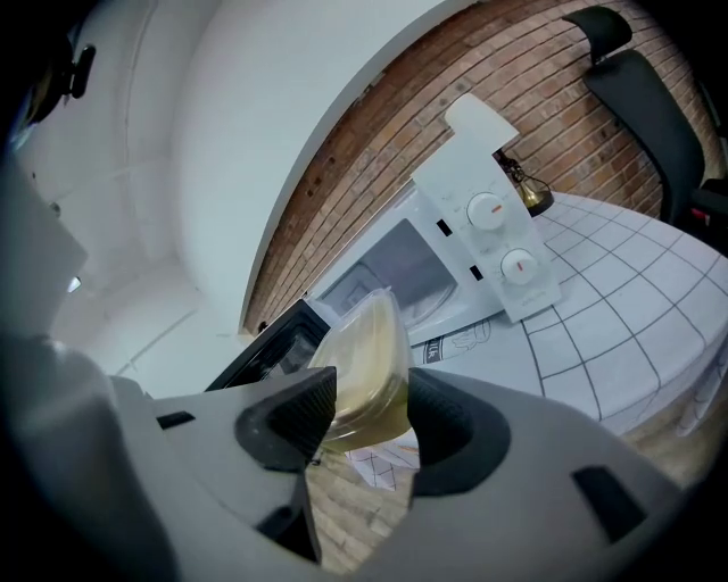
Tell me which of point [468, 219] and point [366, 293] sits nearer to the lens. point [468, 219]
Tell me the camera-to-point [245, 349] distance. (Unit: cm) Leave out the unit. 28.1
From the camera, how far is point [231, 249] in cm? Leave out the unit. 103.2
